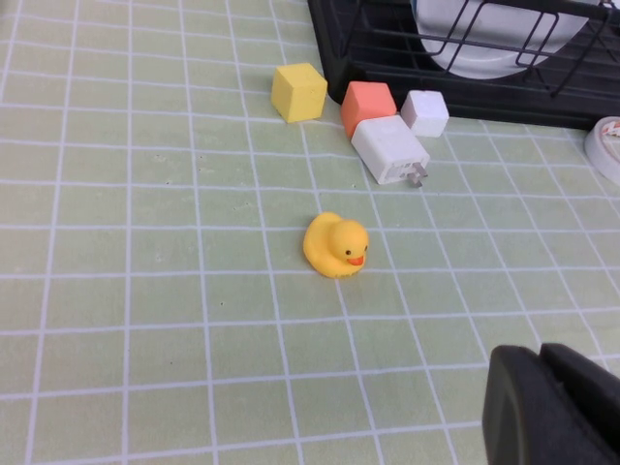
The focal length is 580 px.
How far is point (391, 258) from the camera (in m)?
0.45
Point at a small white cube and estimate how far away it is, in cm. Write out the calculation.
Position in the image: (424, 115)
Edge pixels: (423, 135), (426, 91)
Apparent size = √((426 - 423)² + (135 - 91)²) = 44 px
Physical size ≈ 4.2 cm
Distance from the camera = focal length · physical size / apparent size = 580 · 4.2 / 44 = 55.4 cm
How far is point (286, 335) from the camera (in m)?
0.39
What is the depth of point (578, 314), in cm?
45.8
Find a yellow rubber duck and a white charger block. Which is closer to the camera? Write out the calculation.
Yellow rubber duck: at (334, 241), depth ≈ 40.4 cm
White charger block: at (386, 144), depth ≈ 49.0 cm
Compare the depths: 40.4 < 49.0
Closer: yellow rubber duck
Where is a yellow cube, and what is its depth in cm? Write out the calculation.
Position in the image: (297, 89)
Edge pixels: (299, 64), (299, 120)
Apparent size = 120 - 64 = 56 px
Physical size ≈ 4.8 cm
Distance from the camera = focal length · physical size / apparent size = 580 · 4.8 / 56 = 49.7 cm
